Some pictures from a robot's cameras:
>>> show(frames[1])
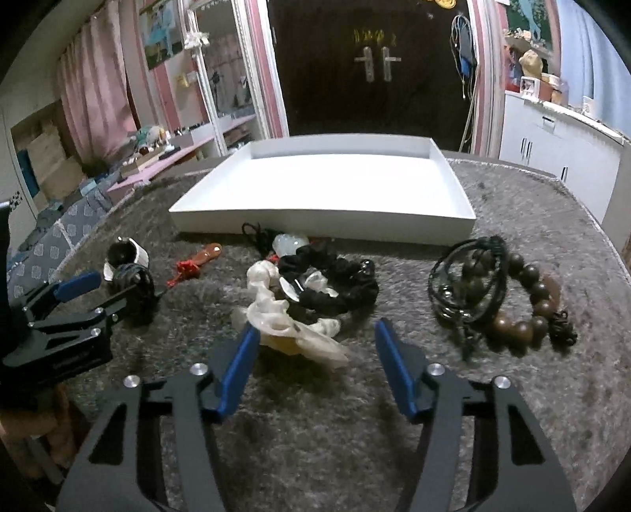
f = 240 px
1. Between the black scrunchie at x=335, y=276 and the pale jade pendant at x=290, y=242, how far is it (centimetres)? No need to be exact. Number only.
6
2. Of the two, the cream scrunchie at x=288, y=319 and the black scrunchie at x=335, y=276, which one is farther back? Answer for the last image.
black scrunchie
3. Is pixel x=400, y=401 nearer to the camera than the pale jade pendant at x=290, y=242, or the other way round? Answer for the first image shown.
pixel x=400, y=401
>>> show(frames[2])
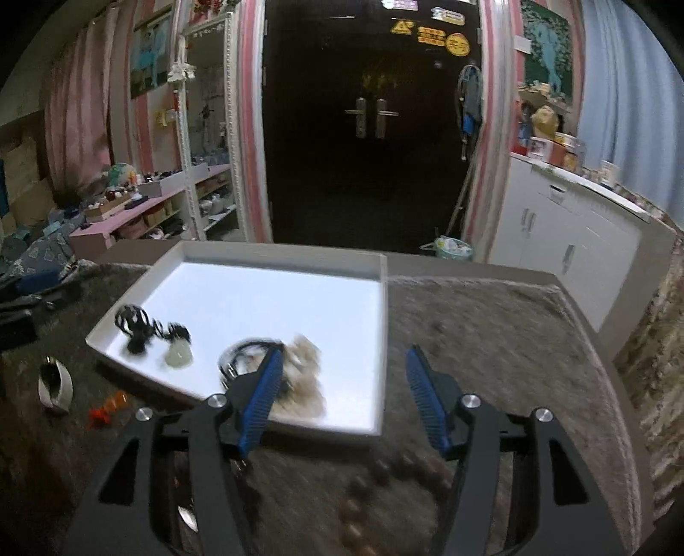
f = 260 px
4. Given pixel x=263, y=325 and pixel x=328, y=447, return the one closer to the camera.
pixel x=328, y=447
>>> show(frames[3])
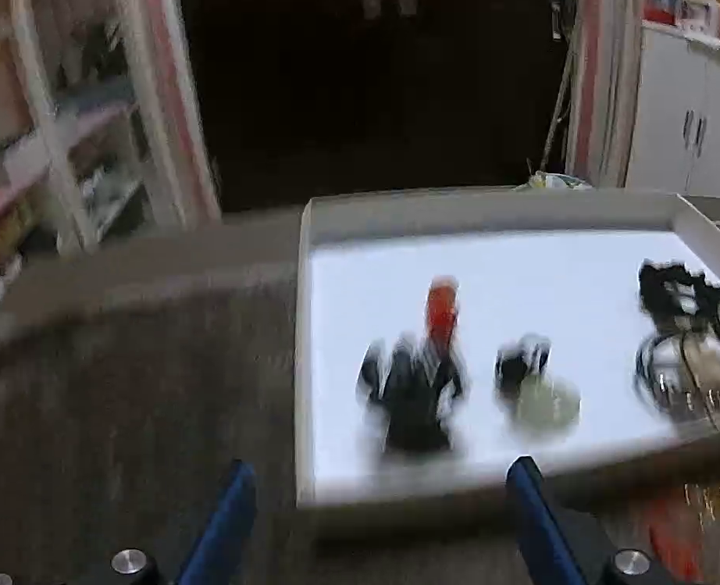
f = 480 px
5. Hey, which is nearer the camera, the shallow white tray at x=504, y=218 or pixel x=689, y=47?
shallow white tray at x=504, y=218
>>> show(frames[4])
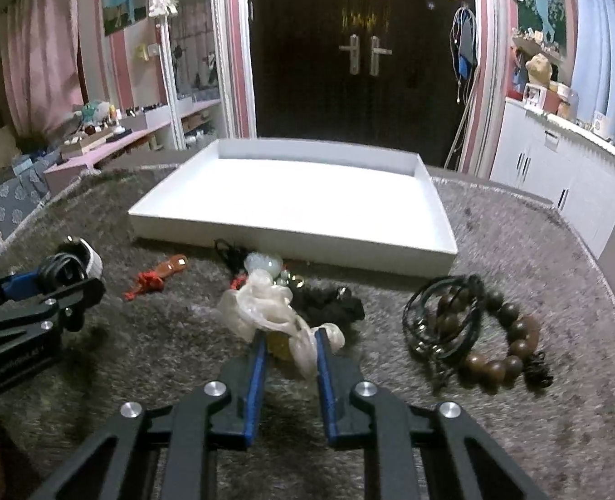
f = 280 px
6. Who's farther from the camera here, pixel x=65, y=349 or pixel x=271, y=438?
pixel x=65, y=349
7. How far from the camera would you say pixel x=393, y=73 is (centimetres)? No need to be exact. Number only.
144
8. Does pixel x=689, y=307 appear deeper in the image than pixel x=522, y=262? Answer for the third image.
No
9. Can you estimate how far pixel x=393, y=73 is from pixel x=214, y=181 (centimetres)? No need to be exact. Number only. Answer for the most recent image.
162
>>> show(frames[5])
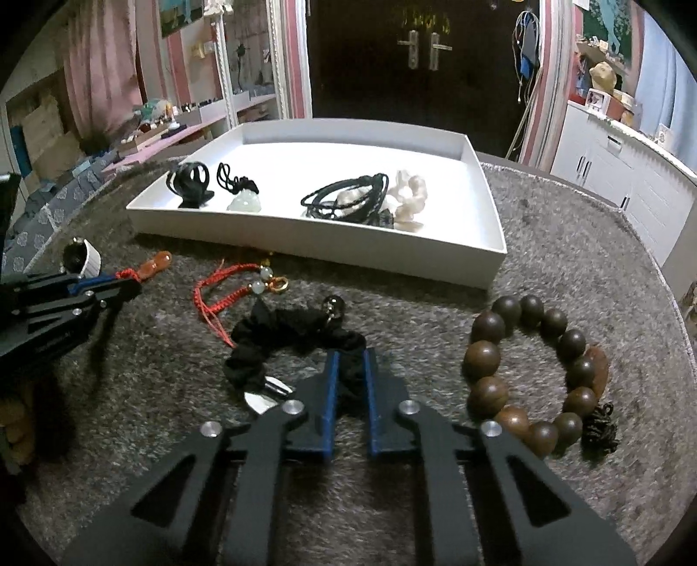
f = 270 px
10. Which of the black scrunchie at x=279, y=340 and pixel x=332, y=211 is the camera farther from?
pixel x=332, y=211
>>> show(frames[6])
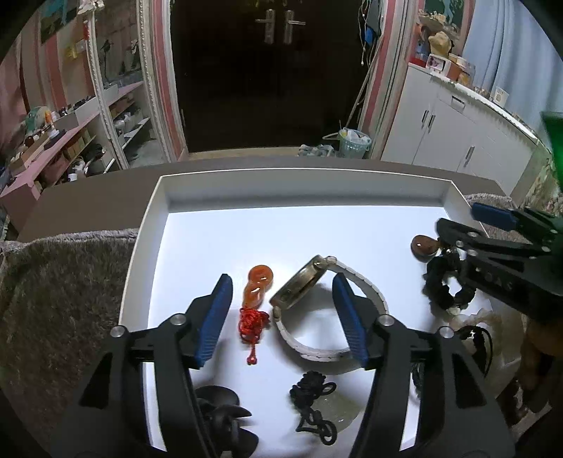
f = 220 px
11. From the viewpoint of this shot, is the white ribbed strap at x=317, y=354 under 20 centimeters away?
Yes
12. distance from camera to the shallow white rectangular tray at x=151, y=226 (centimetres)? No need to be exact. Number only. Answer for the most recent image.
16
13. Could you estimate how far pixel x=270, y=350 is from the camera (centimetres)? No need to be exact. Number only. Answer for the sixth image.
12
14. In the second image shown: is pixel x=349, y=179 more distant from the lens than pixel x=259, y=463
Yes
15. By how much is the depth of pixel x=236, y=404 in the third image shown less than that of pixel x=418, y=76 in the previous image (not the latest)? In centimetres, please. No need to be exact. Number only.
98
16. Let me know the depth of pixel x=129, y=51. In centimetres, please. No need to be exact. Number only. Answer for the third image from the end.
122
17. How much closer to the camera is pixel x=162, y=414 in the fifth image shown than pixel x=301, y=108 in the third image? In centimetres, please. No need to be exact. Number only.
160
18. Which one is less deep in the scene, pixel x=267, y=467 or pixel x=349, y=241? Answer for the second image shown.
pixel x=267, y=467
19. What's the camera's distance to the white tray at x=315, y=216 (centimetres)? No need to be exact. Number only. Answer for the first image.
21
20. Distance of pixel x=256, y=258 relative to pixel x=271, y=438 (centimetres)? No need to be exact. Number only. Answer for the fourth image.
15
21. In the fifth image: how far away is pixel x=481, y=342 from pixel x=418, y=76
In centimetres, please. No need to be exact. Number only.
176
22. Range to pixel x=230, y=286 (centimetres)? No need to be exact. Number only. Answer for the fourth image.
23
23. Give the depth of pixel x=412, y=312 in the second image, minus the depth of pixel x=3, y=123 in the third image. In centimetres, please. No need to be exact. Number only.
-93
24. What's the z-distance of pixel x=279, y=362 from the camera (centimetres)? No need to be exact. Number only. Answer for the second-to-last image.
13
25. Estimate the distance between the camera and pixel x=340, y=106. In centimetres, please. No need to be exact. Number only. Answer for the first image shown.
153
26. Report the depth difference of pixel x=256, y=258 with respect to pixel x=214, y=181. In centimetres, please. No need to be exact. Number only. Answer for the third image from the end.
-14
